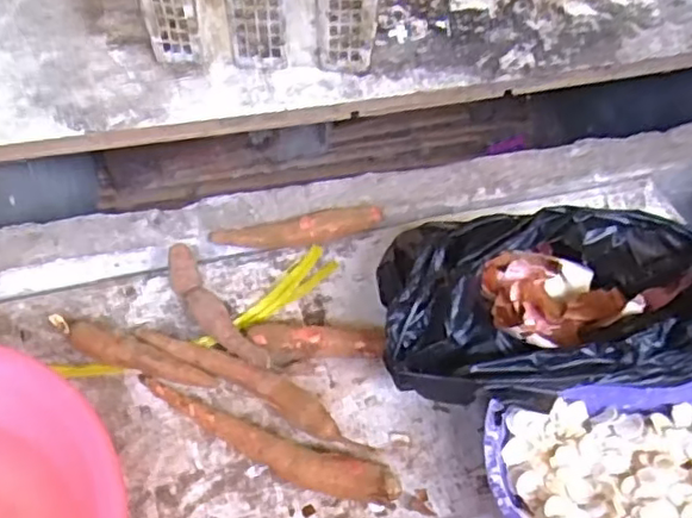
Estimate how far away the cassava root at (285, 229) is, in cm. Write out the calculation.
Opposite edges: (212, 242), (382, 209)
Physical size ~ 20.0 cm
Size in the image = sqrt((382 - 212)**2 + (242 - 209)**2) = 173 px
Focal length ~ 680 px
Distance = focal length * physical size / size in the image = 680 * 20.0 / 173 = 78.6 cm
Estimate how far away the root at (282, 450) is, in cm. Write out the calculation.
Opposite edges: (149, 390), (397, 483)
Physical size ~ 24.6 cm
Size in the image = sqrt((397 - 149)**2 + (483 - 390)**2) = 265 px
Distance = focal length * physical size / size in the image = 680 * 24.6 / 265 = 63.1 cm
